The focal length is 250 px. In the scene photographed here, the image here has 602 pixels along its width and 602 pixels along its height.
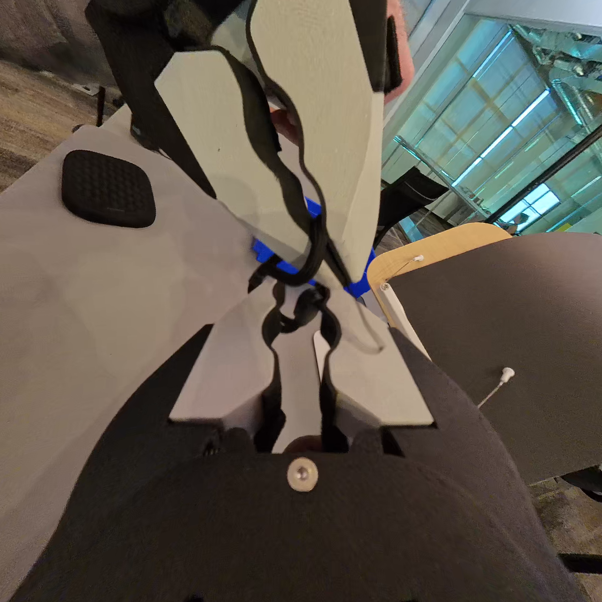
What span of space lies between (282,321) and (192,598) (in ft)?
0.312

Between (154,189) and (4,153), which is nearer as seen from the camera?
(154,189)

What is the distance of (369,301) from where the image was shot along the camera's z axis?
706 millimetres

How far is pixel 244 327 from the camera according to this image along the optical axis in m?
0.093

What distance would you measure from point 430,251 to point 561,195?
6.381m

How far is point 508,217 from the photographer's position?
4.920 meters

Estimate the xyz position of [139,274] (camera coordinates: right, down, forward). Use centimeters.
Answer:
(-24.7, -4.0, 38.6)

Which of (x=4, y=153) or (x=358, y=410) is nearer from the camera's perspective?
(x=358, y=410)

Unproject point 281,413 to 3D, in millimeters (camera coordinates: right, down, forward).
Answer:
(-29, 162, 366)

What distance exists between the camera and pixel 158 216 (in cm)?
48.1

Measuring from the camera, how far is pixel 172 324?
1.197ft

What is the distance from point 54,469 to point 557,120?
24.969ft

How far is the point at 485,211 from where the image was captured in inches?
189.21

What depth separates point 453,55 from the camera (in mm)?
3859

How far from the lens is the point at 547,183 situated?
4643 millimetres

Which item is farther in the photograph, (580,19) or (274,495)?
(580,19)

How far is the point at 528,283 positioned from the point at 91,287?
2.007 ft
